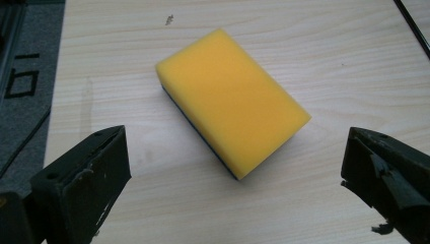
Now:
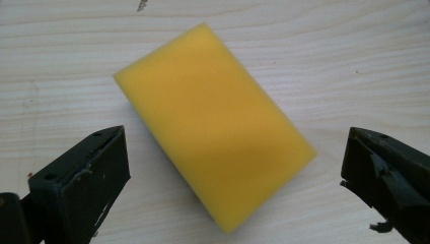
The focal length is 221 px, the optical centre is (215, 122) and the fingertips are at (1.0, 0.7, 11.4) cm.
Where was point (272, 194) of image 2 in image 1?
[278, 145]
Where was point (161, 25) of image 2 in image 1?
[184, 35]
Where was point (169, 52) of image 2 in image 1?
[196, 48]
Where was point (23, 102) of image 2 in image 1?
[82, 92]
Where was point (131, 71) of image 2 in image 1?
[167, 61]
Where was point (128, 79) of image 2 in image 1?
[165, 67]
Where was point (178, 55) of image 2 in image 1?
[203, 50]
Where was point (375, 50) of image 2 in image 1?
[356, 48]
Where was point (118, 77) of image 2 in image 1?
[158, 66]
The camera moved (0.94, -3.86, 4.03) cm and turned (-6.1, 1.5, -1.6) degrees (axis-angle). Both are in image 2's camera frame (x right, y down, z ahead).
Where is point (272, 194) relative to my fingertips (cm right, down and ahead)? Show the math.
In image 1: (278, 145)
Lens distortion: small
Without the rotation = (278, 145) rotated by (6.1, -1.5, 1.6) degrees = (271, 123)
Parallax in y = 123 − 194 = -71 px
Pixels from centre = 123 − 122 = 1 px
Depth = (focal length × move down − pixels from centre × move ahead) / parallax = (221 × (-3.86) − 1 × 4.03) / (-71) = (-853.06 − 4.03) / (-71) = -857.09 / (-71) = 12.1 cm
Right of the camera = (x − centre x) × depth / focal length = (272 − 215) × 12.1 / 221 = 3.1 cm
Down from the camera = (y − centre y) × depth / focal length = (194 − 122) × 12.1 / 221 = 3.9 cm
From the fingertips = (right, down, depth) − fingertips = (3.1, 3.9, 12.1) − (1.0, 0.7, 11.4) = (2.1, 3.2, 0.7) cm
Is that point where the fingertips would close? no
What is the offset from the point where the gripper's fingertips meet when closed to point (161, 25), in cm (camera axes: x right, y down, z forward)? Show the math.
In image 1: (184, 35)
Lens distortion: small
Without the rotation = (184, 35) rotated by (6.1, -1.5, 1.6) degrees = (179, 5)
Parallax in y = 5 − 25 = -20 px
Pixels from centre = 5 − 122 = -117 px
Depth = (focal length × move down − pixels from centre × move ahead) / parallax = (221 × (-3.86) − (-117) × 4.03) / (-20) = (-853.06 − (-471.51)) / (-20) = -381.55 / (-20) = 19.1 cm
Right of the camera = (x − centre x) × depth / focal length = (161 − 215) × 19.1 / 221 = -4.7 cm
Down from the camera = (y − centre y) × depth / focal length = (25 − 122) × 19.1 / 221 = -8.4 cm
From the fingertips = (right, down, depth) − fingertips = (-4.7, -8.4, 19.1) − (1.0, 0.7, 11.4) = (-5.7, -9.1, 7.7) cm
Is that point where the fingertips would close? no
